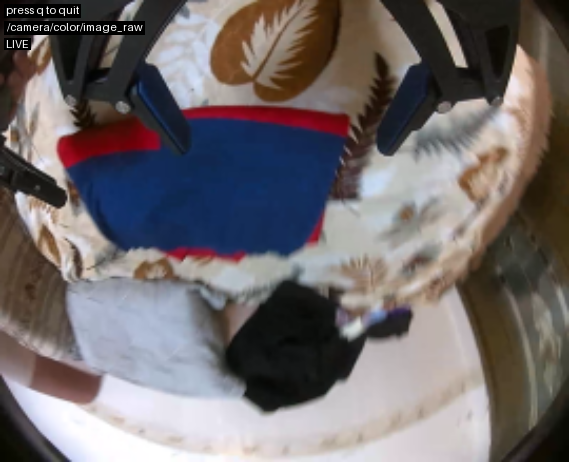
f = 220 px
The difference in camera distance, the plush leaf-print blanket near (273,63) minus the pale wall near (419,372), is -485 mm.
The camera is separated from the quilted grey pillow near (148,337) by 407 mm.
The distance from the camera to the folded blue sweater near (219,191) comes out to 265 mm.
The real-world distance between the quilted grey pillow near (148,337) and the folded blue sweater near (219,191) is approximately 445 mm.
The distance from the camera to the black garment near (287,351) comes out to 498 mm.
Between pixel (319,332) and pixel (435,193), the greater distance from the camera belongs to pixel (319,332).
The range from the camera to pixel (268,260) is 427 mm.
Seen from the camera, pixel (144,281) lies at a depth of 430 mm.
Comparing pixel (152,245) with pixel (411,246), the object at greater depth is pixel (411,246).
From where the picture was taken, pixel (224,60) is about 173 mm away.
